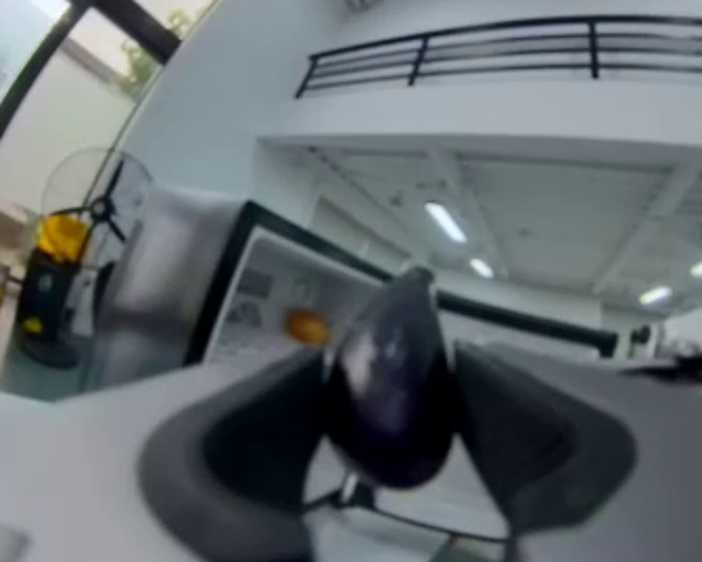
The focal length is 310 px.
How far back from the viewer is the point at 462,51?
6.956 ft

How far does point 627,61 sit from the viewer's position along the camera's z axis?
1357mm

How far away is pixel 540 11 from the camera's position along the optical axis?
181.3cm

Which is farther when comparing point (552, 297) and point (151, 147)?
point (552, 297)

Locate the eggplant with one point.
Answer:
(393,375)

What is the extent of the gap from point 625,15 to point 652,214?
1.722m

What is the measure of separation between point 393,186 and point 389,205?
2.124ft

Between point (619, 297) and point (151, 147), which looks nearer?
point (151, 147)

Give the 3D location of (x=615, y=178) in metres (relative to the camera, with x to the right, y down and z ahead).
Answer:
(2.216, -0.732, 2.011)

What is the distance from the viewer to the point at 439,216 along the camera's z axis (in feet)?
11.308

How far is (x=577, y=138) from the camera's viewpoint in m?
1.407

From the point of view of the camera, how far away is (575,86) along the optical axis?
1410 millimetres

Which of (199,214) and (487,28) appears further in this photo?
(487,28)

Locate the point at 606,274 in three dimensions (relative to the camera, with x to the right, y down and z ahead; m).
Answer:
(3.854, 0.124, 3.991)

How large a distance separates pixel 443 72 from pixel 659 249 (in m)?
3.324

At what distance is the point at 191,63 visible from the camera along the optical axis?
7.566ft

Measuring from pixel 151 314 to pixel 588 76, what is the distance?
264.5 centimetres

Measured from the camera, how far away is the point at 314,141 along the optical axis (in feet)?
8.959
